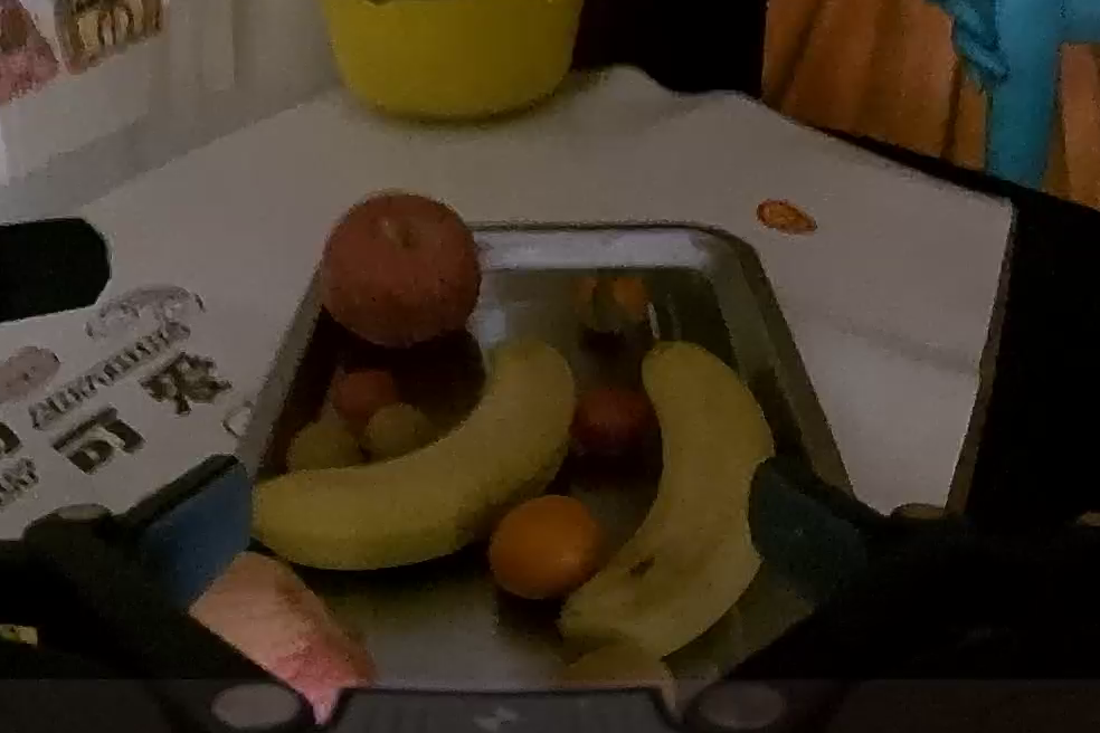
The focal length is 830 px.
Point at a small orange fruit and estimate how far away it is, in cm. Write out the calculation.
Pixel: (544, 552)
Opposite edges: (490, 547), (604, 547)
Apparent span = 604 - 490 = 114 px
True span ≈ 3.3 cm
Distance from the camera = focal length × true span / apparent span = 830 × 3.3 / 114 = 24.0 cm
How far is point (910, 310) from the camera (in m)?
0.371
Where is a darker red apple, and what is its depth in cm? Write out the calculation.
Pixel: (401, 264)
Opposite edges: (320, 270), (480, 270)
Apparent span = 480 - 320 = 160 px
True span ≈ 6.6 cm
Distance from the camera = focal length × true span / apparent span = 830 × 6.6 / 160 = 34.2 cm
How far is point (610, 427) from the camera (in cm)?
28.2
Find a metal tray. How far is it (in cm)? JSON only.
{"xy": [438, 622], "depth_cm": 23.1}
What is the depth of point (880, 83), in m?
0.739
